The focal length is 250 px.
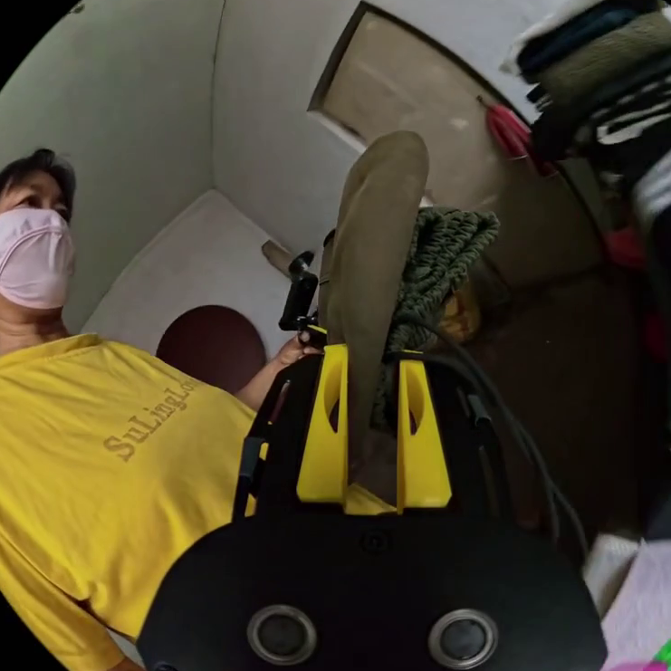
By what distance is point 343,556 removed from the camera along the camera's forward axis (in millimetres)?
40

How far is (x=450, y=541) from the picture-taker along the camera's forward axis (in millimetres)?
39

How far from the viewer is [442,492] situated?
0.055 metres

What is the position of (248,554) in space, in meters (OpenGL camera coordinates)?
(-0.021, -0.047, -0.041)

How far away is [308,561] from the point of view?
0.131ft

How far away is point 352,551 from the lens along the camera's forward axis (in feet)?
0.134

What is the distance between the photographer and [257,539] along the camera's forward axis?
0.146 feet

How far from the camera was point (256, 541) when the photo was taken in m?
0.044

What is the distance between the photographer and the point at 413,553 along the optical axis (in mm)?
39

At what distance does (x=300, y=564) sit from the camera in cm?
3.9

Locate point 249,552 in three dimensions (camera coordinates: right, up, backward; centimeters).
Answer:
(-2.0, -4.6, -4.2)

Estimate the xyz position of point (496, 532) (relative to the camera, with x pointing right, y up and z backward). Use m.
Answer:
(0.034, -0.044, -0.038)
